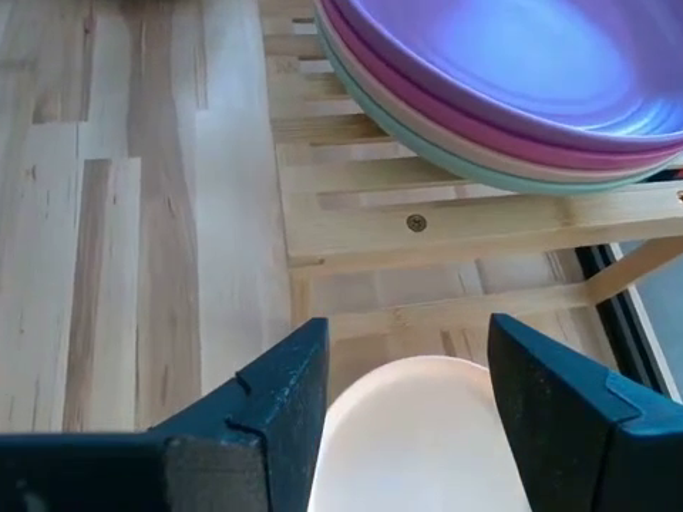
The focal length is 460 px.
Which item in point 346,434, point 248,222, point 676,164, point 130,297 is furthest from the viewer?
point 248,222

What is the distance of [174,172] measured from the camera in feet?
1.296

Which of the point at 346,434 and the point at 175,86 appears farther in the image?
the point at 175,86

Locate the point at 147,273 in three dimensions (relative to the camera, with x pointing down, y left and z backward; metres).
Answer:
(0.014, 0.147, -0.357)

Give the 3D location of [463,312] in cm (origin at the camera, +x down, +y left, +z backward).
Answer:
(4.5, -9.7, -36.3)

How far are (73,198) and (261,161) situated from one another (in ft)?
0.497

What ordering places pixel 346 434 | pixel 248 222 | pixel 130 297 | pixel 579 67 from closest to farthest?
pixel 579 67, pixel 346 434, pixel 130 297, pixel 248 222

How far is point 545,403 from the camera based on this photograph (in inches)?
2.95

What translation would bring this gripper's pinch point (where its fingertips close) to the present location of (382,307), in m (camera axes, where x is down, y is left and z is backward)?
(0.022, -0.016, -0.249)

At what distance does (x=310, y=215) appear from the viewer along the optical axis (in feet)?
0.649

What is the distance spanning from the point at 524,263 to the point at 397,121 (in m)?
0.260

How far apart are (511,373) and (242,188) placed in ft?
1.109

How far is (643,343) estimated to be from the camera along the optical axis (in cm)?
35.4

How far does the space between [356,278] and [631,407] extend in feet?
1.018

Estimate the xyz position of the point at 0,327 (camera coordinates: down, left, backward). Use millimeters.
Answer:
(50, 237, -331)

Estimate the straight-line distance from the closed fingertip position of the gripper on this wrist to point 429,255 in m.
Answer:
0.103

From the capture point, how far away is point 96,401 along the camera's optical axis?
12.46 inches

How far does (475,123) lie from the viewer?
154mm

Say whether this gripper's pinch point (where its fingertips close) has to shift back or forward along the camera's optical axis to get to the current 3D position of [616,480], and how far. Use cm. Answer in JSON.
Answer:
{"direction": "back", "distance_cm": 5.0}

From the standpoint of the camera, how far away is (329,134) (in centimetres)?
21.6

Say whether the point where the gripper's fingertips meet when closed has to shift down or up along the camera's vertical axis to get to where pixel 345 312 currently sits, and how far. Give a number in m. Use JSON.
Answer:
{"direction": "down", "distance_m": 0.025}

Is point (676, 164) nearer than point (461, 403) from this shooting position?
Yes

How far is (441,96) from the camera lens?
0.153m

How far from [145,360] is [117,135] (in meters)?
0.200

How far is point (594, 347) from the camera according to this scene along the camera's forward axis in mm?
363

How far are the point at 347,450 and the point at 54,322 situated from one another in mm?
226
